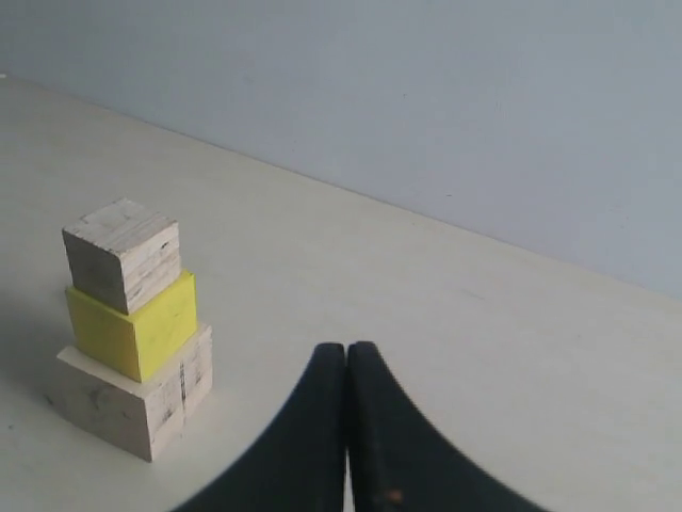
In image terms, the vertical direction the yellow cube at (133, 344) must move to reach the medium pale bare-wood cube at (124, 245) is up.
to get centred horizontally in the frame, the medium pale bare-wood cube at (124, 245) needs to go right.
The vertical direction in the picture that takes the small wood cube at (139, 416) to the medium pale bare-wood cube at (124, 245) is up.
